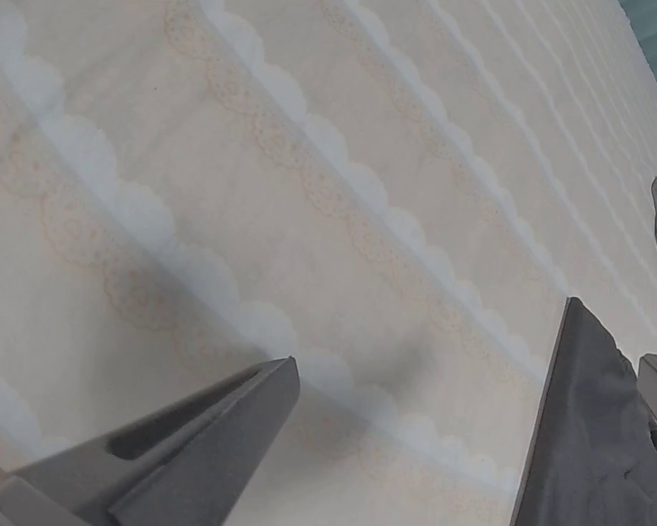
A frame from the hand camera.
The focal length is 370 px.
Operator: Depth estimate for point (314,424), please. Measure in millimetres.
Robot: 146 millimetres.
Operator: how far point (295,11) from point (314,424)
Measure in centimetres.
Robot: 18.0 centimetres.
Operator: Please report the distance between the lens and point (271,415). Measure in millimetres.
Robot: 105 millimetres.
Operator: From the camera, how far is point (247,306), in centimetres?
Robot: 14.0 centimetres.
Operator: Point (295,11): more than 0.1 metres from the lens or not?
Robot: Yes.
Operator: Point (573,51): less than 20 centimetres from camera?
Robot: No.
